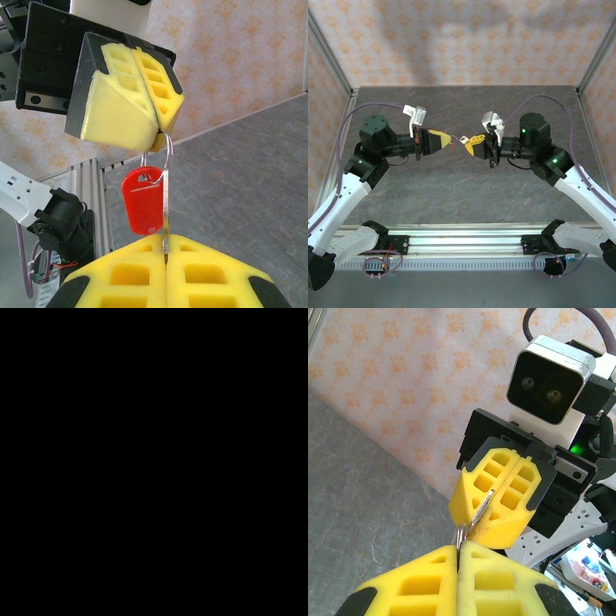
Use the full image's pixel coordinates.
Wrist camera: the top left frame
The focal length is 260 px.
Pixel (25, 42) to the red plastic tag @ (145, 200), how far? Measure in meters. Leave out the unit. 0.112
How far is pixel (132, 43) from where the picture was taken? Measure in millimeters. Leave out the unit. 154
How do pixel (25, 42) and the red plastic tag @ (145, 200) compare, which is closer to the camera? red plastic tag @ (145, 200)
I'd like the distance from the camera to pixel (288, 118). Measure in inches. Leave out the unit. 26.3
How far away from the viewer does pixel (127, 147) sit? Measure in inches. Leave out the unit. 4.7
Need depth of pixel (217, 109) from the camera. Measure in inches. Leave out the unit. 31.1
